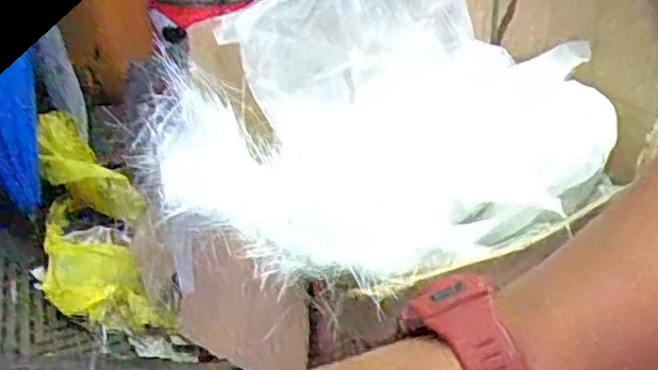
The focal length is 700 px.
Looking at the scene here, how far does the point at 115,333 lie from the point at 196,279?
0.13 metres

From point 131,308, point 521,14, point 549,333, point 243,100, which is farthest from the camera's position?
point 521,14

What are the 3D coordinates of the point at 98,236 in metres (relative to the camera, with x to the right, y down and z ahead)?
(-0.231, 0.052, 0.706)

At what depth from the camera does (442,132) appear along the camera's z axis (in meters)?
0.80

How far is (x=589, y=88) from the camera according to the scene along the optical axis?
707mm

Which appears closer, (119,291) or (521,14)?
(119,291)

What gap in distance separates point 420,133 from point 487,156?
101mm

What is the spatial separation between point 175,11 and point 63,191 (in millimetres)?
228

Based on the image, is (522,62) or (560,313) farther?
(522,62)

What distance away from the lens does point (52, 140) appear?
75.1cm

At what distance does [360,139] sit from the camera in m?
0.75

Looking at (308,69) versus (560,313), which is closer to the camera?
(560,313)

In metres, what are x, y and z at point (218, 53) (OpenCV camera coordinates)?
(-0.101, -0.121, 0.647)

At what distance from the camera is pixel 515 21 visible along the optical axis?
789mm

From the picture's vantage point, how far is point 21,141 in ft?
2.36

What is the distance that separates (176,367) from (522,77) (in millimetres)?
460

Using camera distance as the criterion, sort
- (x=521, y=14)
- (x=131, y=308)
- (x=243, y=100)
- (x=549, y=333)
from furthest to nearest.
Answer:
(x=521, y=14)
(x=131, y=308)
(x=243, y=100)
(x=549, y=333)

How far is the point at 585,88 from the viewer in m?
0.71

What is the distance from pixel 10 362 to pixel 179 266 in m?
0.18

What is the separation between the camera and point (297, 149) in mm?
712

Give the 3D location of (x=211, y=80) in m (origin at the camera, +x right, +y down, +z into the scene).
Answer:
(-0.091, -0.081, 0.542)

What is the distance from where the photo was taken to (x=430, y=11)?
75.2cm

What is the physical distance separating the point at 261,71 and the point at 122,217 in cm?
24.6
